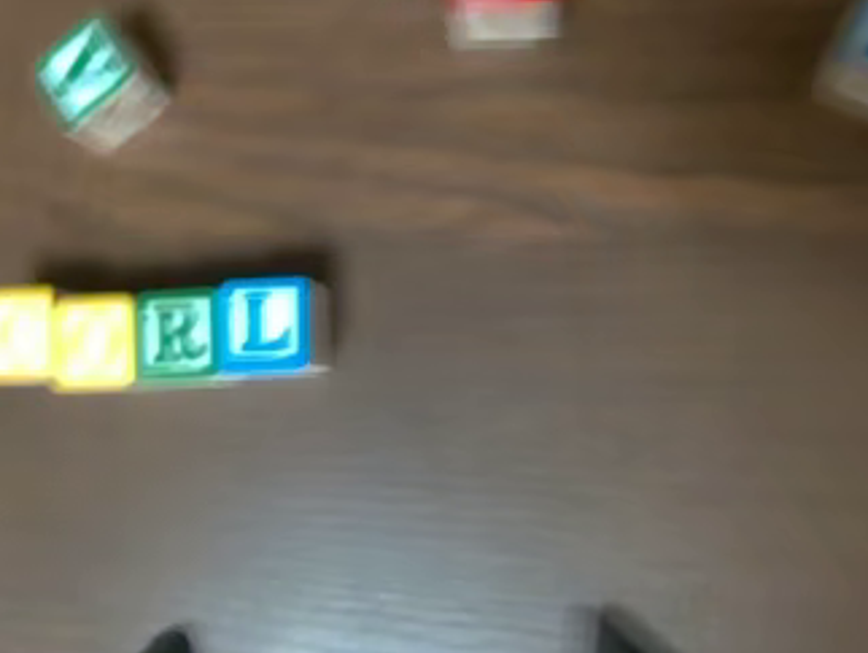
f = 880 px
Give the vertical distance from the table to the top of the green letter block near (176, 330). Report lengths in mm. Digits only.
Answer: 31
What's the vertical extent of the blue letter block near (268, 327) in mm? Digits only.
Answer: 31
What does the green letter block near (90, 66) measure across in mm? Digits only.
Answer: 32
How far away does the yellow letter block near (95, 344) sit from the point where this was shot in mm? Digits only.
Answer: 301
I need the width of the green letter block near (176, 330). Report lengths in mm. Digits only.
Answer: 27
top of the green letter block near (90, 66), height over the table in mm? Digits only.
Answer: 30
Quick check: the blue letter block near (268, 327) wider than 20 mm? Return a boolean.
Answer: True
